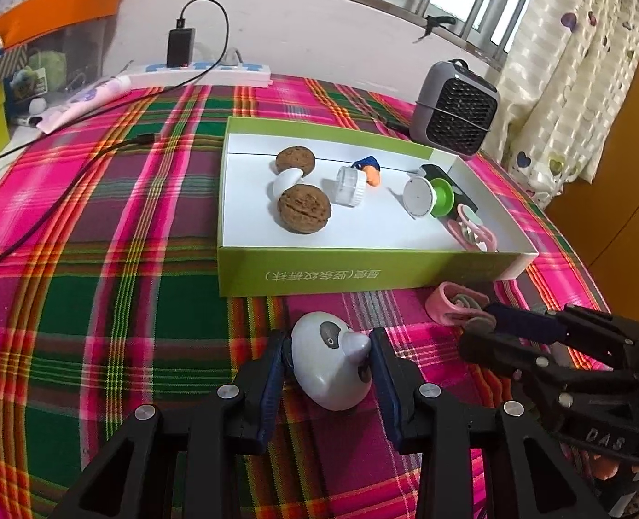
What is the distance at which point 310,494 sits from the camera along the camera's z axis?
8.4cm

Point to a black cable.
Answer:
(50, 209)

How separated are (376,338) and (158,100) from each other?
1.241ft

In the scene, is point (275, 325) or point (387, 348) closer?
point (387, 348)

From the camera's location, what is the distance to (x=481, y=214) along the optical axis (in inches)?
9.68

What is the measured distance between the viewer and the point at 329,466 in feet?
0.309

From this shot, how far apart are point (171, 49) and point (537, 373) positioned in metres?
0.530

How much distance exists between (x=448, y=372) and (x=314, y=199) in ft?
0.408

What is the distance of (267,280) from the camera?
12.9 centimetres

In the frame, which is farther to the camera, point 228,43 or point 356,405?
point 228,43

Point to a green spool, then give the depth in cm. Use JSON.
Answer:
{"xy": [430, 193], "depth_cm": 20.0}

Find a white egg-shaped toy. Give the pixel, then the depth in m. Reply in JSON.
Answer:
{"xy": [331, 373], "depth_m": 0.099}

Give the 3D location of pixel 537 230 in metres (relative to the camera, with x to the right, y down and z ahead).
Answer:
(0.299, -0.042, 0.305)

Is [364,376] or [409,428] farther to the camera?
[364,376]

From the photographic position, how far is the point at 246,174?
0.670ft

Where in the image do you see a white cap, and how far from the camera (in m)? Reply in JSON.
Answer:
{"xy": [349, 184], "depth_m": 0.190}

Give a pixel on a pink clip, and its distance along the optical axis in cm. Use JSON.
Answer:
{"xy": [471, 232], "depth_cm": 20.9}

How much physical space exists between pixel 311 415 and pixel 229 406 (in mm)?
51

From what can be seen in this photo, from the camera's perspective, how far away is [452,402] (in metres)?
0.066

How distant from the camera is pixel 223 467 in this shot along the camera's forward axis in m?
0.048

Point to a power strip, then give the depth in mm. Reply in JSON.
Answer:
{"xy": [211, 78], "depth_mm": 338}

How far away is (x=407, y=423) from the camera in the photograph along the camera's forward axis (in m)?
0.065

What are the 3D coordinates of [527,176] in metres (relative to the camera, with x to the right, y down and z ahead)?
(0.612, -0.250, 0.645)
